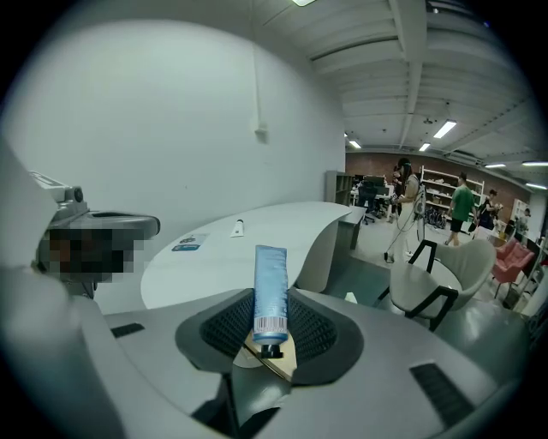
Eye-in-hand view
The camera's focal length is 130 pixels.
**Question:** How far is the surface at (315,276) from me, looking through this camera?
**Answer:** 97 centimetres

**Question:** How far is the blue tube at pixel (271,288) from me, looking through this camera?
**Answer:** 11 centimetres

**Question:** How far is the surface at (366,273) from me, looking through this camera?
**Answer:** 120 centimetres

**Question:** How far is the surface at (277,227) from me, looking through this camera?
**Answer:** 58 centimetres

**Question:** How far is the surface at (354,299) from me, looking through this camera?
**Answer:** 27 centimetres

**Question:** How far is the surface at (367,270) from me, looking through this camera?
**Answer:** 123 centimetres

